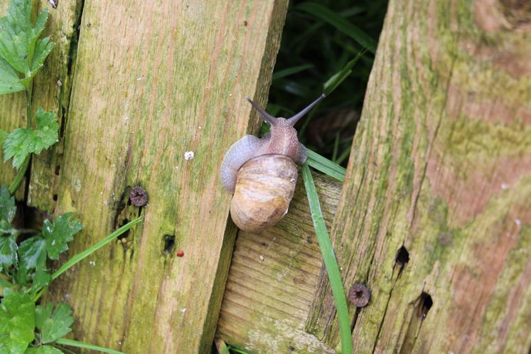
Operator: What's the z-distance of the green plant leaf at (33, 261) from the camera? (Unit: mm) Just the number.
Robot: 342
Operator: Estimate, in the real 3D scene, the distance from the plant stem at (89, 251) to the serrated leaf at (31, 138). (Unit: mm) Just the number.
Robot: 55
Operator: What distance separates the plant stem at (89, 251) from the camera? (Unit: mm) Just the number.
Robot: 326
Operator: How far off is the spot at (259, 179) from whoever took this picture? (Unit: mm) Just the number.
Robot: 298
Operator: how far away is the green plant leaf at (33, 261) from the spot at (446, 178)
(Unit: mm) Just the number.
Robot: 188
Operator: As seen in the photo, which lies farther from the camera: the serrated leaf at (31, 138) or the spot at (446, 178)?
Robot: serrated leaf at (31, 138)
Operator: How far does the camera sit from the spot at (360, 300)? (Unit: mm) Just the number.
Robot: 294
